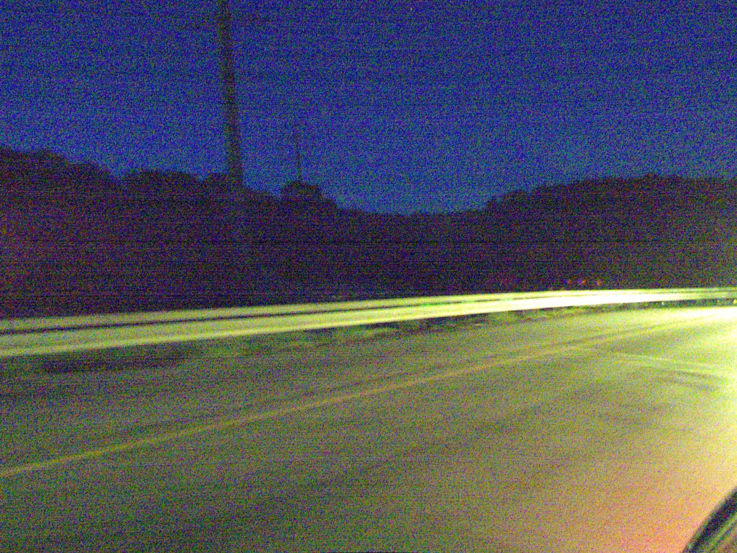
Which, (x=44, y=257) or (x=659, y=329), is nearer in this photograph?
(x=659, y=329)

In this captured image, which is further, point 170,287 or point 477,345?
point 170,287

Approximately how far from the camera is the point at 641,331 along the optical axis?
469 inches

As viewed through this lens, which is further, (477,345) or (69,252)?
(69,252)

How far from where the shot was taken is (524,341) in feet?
33.6

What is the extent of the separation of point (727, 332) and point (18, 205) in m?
93.8

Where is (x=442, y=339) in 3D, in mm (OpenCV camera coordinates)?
(1726, 1401, 10606)

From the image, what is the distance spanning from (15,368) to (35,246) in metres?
84.7

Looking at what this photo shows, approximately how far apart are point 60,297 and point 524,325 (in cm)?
4380

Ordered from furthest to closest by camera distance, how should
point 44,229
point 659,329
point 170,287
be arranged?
point 44,229
point 170,287
point 659,329

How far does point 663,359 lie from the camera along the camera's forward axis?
8020 mm

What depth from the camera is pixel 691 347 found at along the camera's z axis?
30.9ft

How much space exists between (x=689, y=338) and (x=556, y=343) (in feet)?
11.6

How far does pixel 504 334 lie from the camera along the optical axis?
11359 millimetres

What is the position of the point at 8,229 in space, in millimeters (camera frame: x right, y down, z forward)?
(-60125, -7645, 76871)

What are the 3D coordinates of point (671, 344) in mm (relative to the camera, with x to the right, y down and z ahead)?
(6494, 1388, 9750)

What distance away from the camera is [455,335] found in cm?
1134

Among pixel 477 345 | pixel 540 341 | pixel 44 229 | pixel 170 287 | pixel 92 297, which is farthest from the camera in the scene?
pixel 44 229

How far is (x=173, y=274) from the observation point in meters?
46.9

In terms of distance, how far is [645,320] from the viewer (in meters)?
14.4

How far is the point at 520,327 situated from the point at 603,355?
4323 millimetres

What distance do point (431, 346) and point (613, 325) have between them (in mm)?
6891

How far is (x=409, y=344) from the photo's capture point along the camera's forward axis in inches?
393
